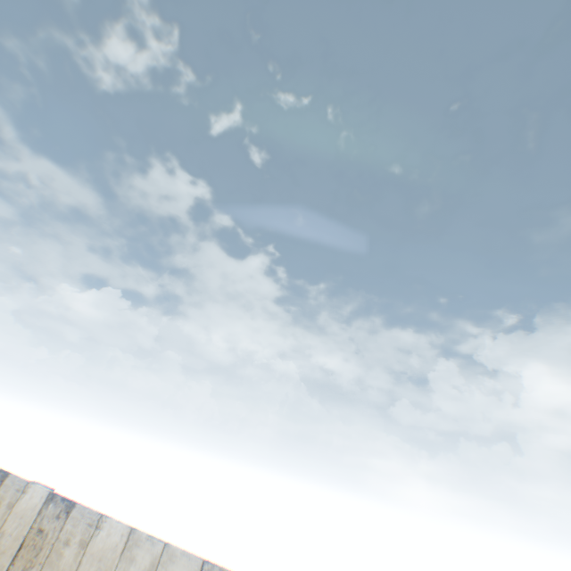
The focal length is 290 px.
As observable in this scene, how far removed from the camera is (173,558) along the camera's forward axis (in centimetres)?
711

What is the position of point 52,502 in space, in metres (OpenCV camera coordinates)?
(-7.36, 6.85, 9.01)

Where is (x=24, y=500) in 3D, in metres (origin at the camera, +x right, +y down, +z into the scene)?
(-8.56, 7.04, 9.37)

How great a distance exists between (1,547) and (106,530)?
3843mm

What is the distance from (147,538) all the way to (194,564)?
160cm

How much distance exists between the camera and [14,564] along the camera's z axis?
27.1ft

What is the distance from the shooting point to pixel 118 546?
766cm

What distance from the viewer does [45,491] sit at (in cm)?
931

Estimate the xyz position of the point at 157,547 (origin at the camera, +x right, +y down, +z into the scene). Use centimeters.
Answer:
(-330, 675, 736)

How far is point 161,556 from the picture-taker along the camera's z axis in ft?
23.7

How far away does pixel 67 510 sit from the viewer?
8695 millimetres

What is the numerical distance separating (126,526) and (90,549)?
111cm

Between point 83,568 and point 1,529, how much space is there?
3.86 meters

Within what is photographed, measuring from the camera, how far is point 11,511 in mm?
9273

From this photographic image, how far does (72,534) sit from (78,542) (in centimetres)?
32

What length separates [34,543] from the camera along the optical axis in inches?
331

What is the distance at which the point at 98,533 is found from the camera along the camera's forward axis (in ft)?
26.3

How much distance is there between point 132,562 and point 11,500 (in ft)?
18.6
